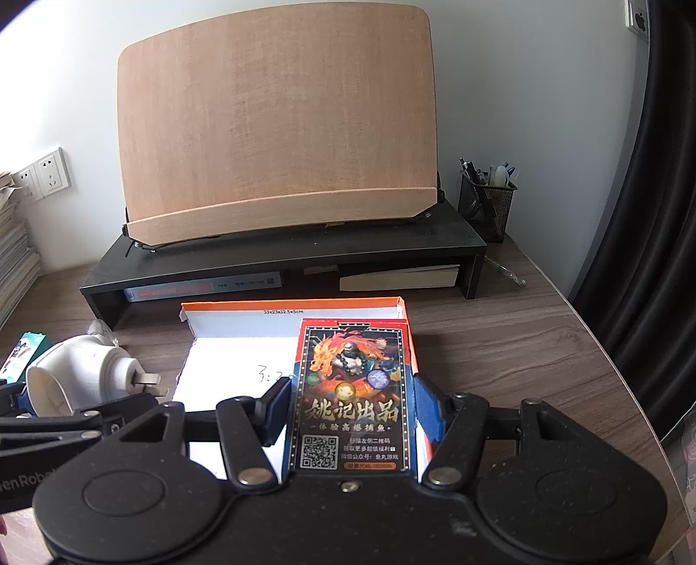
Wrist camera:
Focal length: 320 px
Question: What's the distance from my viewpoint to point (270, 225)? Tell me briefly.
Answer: 34.9 cm or so.

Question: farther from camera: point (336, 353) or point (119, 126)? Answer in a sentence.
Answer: It's point (119, 126).

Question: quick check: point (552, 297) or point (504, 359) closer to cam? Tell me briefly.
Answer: Should be point (504, 359).

